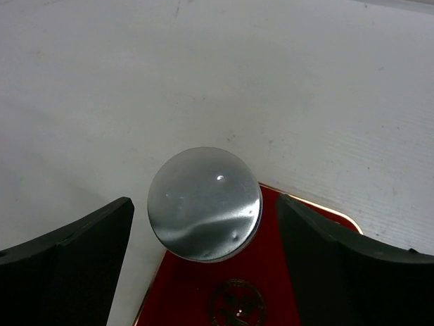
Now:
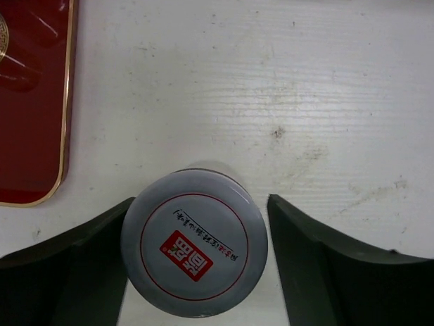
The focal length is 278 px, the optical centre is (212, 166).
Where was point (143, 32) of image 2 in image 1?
out of view
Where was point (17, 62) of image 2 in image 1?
out of view
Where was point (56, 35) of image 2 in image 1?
out of view
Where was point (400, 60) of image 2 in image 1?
out of view
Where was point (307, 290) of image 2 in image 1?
on the gripper
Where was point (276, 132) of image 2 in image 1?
out of view
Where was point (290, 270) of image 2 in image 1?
on the gripper
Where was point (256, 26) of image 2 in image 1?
out of view
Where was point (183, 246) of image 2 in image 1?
out of view
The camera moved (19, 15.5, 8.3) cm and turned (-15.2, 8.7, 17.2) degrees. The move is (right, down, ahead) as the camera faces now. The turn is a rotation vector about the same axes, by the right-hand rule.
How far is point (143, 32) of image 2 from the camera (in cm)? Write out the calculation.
Same point in image 1: out of view, so can't triangulate
Depth by eye: about 20.3 cm
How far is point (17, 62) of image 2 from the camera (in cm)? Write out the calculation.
Same point in image 1: out of view, so can't triangulate
Depth by eye: about 20.5 cm
